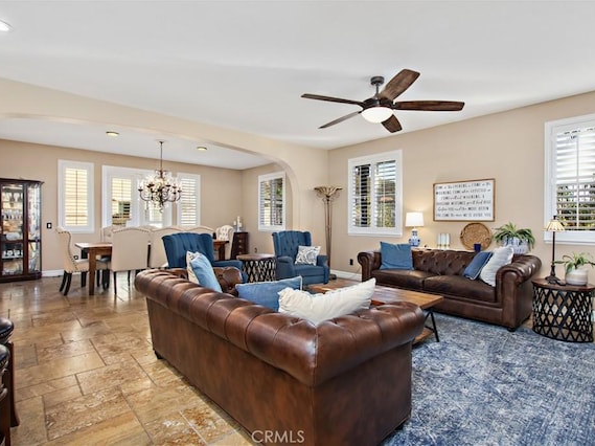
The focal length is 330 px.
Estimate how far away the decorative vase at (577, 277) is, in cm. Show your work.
Edges: (564, 277), (588, 277)
Actual span ≈ 23.7 cm
Span in pixels = 588 − 564 = 24 px
Distance from the camera = focal length × actual span ÷ span in pixels = 330 × 23.7 ÷ 24 = 325.9 cm
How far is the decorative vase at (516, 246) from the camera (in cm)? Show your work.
Edges: (503, 245), (529, 245)
Actual span ≈ 34.1 cm
Span in pixels = 529 − 503 = 26 px
Distance from the camera = focal length × actual span ÷ span in pixels = 330 × 34.1 ÷ 26 = 432.8 cm
